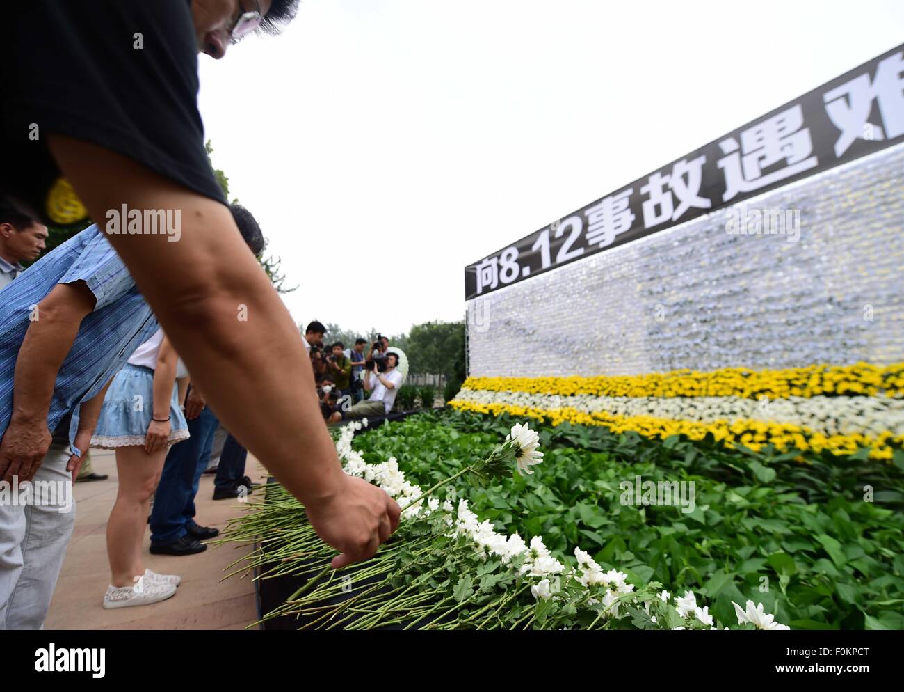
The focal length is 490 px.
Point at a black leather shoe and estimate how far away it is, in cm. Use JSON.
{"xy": [179, 547], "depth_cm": 205.0}
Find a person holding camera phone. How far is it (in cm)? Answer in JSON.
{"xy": [377, 388], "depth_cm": 474.0}
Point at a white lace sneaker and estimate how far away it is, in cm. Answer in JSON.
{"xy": [138, 594], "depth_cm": 159.6}
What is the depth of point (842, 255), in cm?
331.3
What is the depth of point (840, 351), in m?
3.237
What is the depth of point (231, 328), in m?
0.588
